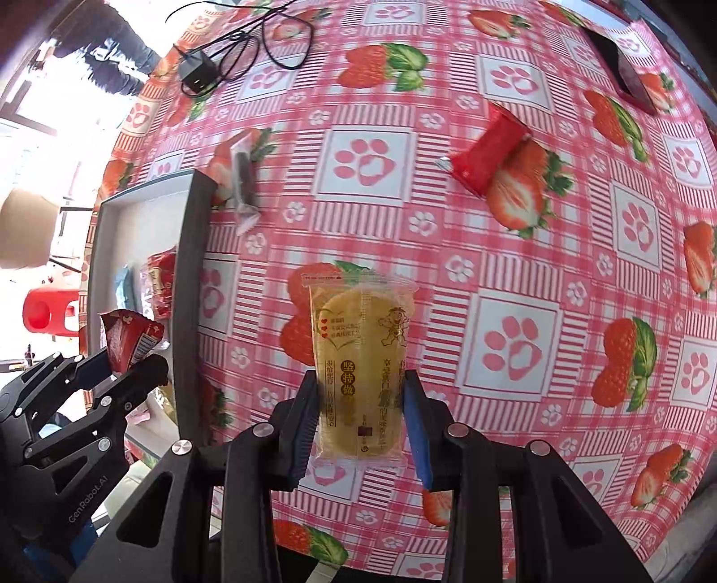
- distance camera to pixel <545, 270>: 0.18 m.
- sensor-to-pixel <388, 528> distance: 0.20 m.
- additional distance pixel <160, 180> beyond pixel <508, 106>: 0.04 m.
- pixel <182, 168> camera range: 0.25 m.
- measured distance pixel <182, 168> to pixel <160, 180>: 0.04 m.
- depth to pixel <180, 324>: 0.21 m.
